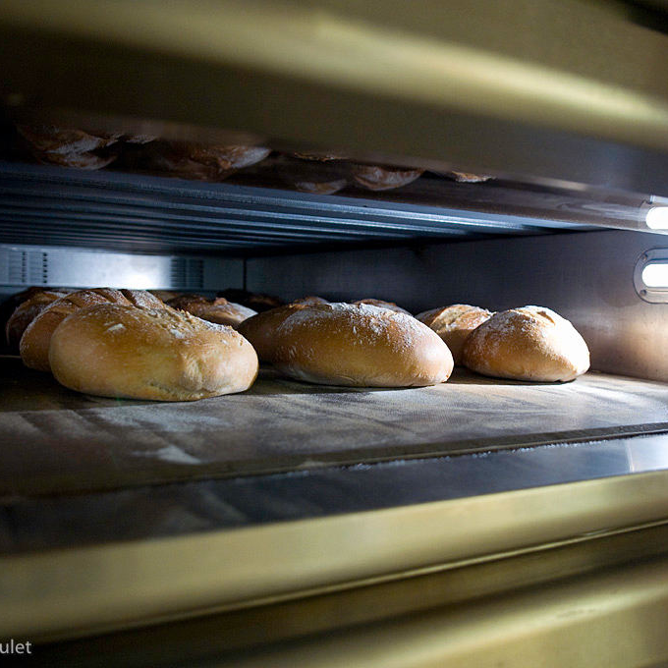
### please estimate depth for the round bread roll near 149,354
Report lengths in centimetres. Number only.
72.0

